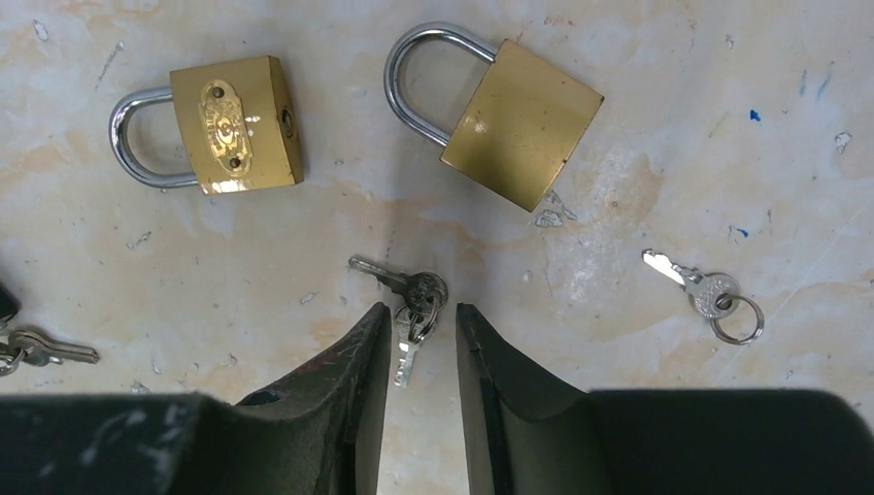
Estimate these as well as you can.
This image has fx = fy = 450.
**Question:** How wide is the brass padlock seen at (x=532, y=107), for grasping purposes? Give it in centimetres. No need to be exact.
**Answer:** 4 centimetres

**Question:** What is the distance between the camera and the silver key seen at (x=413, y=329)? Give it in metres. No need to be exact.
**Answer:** 0.15 metres

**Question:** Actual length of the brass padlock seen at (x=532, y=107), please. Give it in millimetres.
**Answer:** 59 millimetres

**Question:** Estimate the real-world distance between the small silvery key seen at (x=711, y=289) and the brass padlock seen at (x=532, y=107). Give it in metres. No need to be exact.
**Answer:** 0.08 metres

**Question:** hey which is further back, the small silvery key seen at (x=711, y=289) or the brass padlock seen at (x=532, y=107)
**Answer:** the small silvery key

